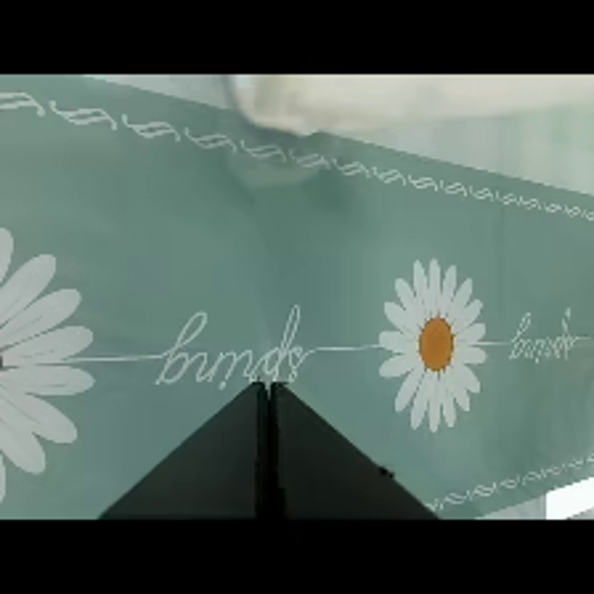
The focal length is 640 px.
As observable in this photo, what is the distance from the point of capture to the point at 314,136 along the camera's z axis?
395mm

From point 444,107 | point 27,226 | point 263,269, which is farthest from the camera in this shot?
point 444,107

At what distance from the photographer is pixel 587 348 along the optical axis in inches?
23.47

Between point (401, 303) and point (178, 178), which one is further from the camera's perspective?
point (401, 303)

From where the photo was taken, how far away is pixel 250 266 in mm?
363

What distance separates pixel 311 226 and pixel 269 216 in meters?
0.033

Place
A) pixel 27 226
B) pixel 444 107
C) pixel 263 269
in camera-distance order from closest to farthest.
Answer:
1. pixel 27 226
2. pixel 263 269
3. pixel 444 107

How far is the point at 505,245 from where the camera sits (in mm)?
521

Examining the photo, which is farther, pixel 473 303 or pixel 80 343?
pixel 473 303

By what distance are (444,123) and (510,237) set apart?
0.384 feet

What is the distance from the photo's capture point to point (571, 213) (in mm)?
587

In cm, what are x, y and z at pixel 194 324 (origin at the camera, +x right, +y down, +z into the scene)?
(-4.4, 0.9, 34.0)

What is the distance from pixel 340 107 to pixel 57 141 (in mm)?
189

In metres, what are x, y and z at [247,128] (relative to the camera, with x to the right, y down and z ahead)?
(-0.017, -0.102, 0.364)

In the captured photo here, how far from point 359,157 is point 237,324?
0.482 ft

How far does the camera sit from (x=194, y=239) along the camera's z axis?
34.1cm

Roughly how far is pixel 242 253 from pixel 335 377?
0.102 metres

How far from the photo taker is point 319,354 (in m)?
0.393

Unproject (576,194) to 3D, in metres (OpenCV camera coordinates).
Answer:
(0.279, -0.105, 0.593)

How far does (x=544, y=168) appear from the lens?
1.840 feet

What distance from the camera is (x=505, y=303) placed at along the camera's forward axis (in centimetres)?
51.9

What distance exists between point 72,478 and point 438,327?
281mm
